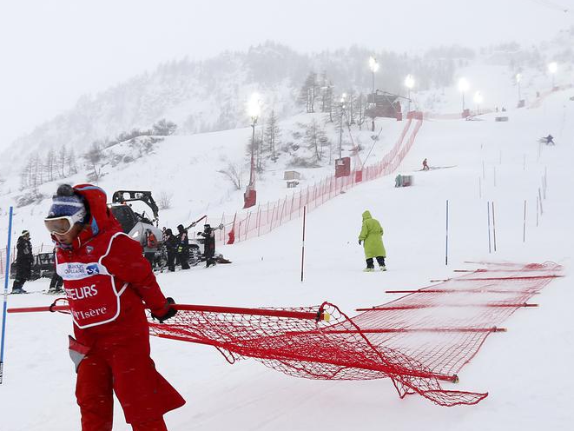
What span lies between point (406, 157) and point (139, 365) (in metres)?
37.5

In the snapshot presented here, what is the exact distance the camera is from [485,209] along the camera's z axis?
901 inches

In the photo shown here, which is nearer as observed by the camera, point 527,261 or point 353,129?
point 527,261

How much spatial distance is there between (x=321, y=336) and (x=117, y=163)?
6649cm

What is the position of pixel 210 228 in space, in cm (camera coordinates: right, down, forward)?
(-244, 40, 1644)

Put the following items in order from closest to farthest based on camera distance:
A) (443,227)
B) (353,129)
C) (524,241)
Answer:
(524,241) → (443,227) → (353,129)

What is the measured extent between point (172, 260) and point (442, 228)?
1104 centimetres

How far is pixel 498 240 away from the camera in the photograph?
18.3 metres

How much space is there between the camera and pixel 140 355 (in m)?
2.94

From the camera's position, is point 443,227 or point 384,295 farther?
point 443,227

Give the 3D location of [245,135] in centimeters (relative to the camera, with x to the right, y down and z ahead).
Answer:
(-551, -1029, 6792)

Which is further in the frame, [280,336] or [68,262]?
[280,336]

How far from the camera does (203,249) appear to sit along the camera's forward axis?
56.8 ft

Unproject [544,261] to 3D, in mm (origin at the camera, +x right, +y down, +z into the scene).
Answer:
(6384, 1145, 13691)

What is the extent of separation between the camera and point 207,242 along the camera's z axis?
1637 centimetres

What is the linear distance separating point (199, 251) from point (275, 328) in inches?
515

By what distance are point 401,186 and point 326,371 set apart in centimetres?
2448

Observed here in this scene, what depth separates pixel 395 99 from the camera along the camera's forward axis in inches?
2738

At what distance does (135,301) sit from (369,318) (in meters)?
5.12

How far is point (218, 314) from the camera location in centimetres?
411

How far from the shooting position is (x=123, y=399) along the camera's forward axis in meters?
2.85

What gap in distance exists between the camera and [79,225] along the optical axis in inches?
114

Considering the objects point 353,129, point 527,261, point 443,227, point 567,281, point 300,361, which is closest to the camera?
point 300,361
